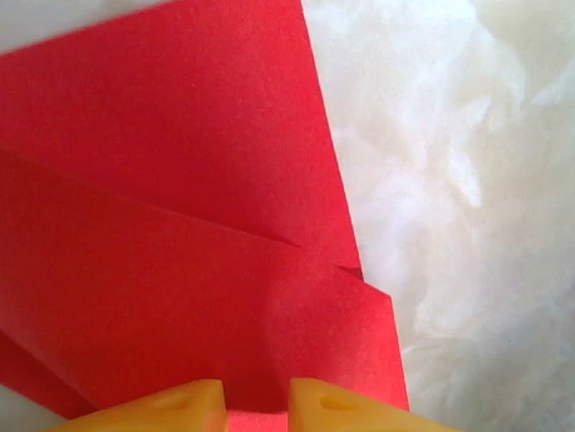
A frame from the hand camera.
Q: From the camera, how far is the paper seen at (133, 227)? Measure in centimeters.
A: around 7.2 cm
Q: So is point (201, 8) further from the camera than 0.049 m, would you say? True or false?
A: true
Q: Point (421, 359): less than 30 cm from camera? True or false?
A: true
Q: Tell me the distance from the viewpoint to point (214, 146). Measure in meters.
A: around 0.077 m
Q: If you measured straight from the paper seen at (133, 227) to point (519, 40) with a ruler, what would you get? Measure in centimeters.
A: around 9.7 cm
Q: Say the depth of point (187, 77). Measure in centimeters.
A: around 7.2 cm
